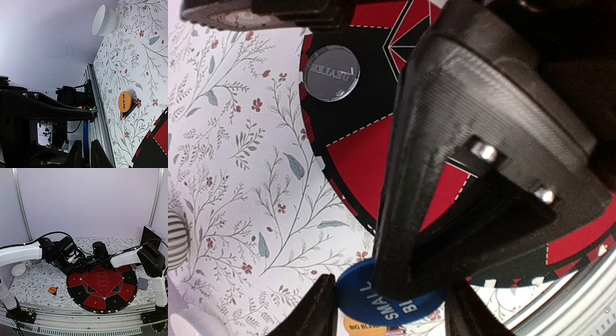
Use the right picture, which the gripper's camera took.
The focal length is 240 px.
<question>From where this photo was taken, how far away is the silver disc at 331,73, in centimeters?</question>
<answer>Approximately 22 cm.</answer>
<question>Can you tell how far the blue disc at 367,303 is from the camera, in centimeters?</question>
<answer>Looks like 9 cm.</answer>
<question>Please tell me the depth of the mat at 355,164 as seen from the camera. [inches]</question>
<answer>9 in from the camera.</answer>
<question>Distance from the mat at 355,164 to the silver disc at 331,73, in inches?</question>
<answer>Approximately 4 in.</answer>
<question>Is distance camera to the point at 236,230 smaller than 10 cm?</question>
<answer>no</answer>
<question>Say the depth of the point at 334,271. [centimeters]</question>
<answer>24 cm.</answer>
